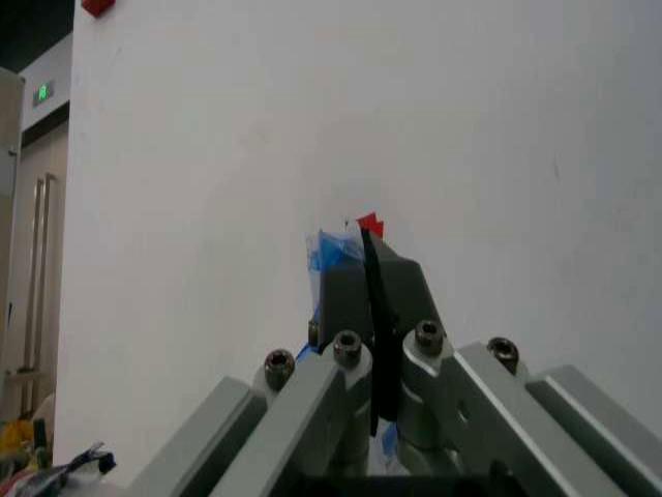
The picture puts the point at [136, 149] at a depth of 0.77 m.
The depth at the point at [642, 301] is 0.37 m.
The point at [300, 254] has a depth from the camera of 0.56 m.
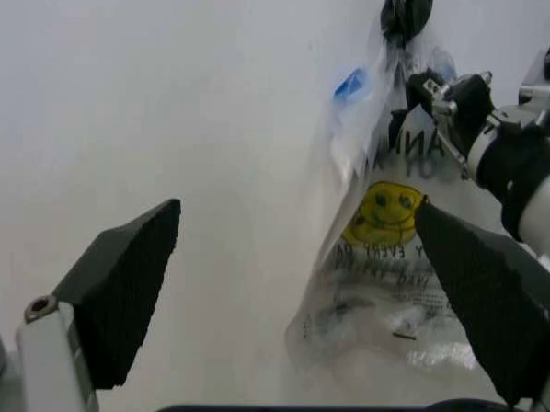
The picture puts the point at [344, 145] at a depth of 0.44 m.
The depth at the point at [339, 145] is 0.45 m.
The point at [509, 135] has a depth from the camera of 0.30 m.
